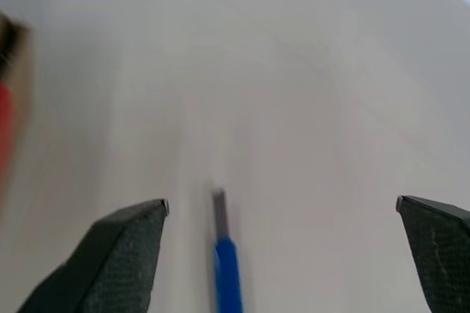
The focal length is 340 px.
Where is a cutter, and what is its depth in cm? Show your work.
Location: (229, 306)
Opposite edges: (216, 292), (240, 290)
Size in the image = √((240 - 216)² + (292 - 290)²) = 24 px
Real size ≈ 1.2 cm
Distance from the camera = focal length · real size / size in the image = 340 · 1.2 / 24 = 17.0 cm
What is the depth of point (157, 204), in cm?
9.8
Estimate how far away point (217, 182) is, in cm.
20.6
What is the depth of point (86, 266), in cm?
6.2
